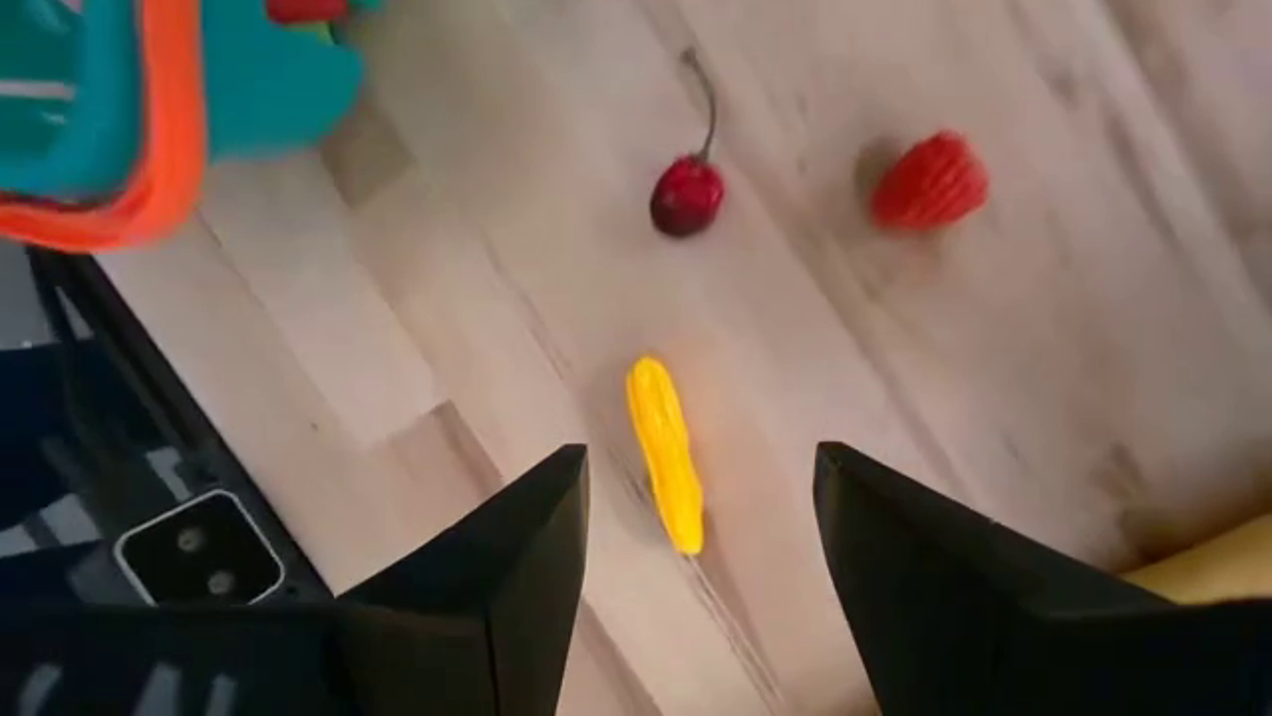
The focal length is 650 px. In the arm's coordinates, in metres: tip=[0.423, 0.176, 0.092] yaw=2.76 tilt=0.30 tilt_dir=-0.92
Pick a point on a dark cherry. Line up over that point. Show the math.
Dark cherry: at (686, 195)
Spot straight below the gripper: (761, 358)
Error right in the image ≈ -0.021 m
Error up in the image ≈ 0.049 m
Image right, in the arm's axes = (cos(yaw), sin(yaw)) = (cos(2.76), sin(2.76)) = (-0.928, 0.372)
Image up, in the arm's axes = (-sin(yaw), cos(yaw)) = (-0.372, -0.928)
Move = error right · image right + error up · image up = -0.021 · (-0.928, 0.372) + 0.049 · (-0.372, -0.928) = (0.001, -0.053) m
New position = tip + move = (0.423, 0.176) + (0.001, -0.053) = (0.424, 0.123) m
Length of the move = √(0.001² + (-0.053)²) = 0.053 m
Lined up before the move (within 0.02 m)? 0.053 ≥ 0.02, so no
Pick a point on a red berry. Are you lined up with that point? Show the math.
Red berry: at (931, 179)
Spot straight below the gripper: (761, 358)
Error right in the image ≈ 0.042 m
Error up in the image ≈ 0.052 m
Image right, in the arm's axes = (cos(yaw), sin(yaw)) = (cos(2.76), sin(2.76)) = (-0.928, 0.372)
Image up, in the arm's axes = (-sin(yaw), cos(yaw)) = (-0.372, -0.928)
Move = error right · image right + error up · image up = 0.042 · (-0.928, 0.372) + 0.052 · (-0.372, -0.928) = (-0.058, -0.033) m
New position = tip + move = (0.423, 0.176) + (-0.058, -0.033) = (0.365, 0.143) m
Length of the move = √((-0.058)² + (-0.033)²) = 0.067 m
Lined up (within 0.02 m)? 0.067 ≥ 0.02, so no
